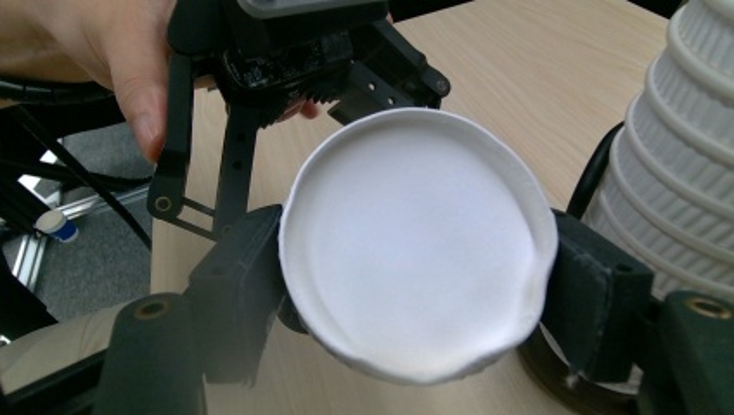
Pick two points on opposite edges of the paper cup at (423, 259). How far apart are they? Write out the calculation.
Physical span ≈ 5.6 cm
Edge pixels: (355, 122), (478, 368)
Span in pixels = √((478 - 355)² + (368 - 122)²) = 275 px
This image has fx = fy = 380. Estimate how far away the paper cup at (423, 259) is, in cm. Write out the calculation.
Distance = focal length · physical span / span in pixels = 380 · 5.6 / 275 = 7.7 cm
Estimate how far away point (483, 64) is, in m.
0.424
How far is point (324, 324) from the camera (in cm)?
7.4
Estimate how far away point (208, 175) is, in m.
0.359
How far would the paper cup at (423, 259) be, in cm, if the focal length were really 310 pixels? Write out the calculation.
Distance = focal length · physical span / span in pixels = 310 · 5.6 / 275 = 6.3 cm
